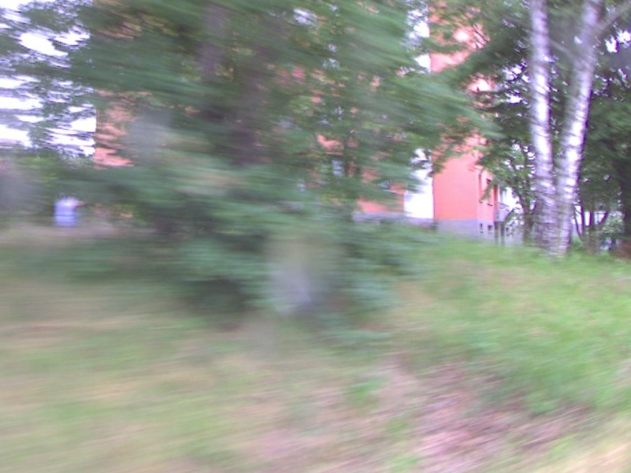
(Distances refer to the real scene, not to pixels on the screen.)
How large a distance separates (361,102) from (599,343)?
353 centimetres

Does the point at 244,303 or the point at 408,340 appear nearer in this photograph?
the point at 244,303

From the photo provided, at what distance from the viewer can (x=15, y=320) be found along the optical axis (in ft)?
17.2

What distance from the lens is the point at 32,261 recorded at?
581cm

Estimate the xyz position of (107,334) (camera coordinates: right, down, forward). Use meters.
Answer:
(-1.68, 0.76, 5.55)

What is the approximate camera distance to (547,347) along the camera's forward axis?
7.26 meters

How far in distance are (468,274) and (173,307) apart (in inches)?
194

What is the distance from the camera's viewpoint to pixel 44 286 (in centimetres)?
592

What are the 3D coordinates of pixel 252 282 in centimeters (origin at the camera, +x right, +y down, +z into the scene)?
(-55, 38, 608)

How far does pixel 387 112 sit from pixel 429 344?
220 centimetres

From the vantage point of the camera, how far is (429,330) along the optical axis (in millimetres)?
7467

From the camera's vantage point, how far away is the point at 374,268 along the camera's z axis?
7.68 meters

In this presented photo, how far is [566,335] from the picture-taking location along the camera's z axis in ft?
25.6

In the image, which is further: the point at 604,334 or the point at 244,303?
the point at 604,334

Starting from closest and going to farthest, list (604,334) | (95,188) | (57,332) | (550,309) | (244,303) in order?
1. (57,332)
2. (95,188)
3. (244,303)
4. (604,334)
5. (550,309)

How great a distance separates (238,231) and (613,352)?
153 inches

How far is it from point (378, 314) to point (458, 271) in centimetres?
288

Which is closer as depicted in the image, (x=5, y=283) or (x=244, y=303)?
(x=5, y=283)

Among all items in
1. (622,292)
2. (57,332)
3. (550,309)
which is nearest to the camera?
(57,332)

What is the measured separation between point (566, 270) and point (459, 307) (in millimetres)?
4361

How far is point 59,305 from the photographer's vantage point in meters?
5.65

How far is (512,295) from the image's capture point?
379 inches

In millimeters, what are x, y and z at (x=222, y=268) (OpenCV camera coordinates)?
(-822, 269, 6183)
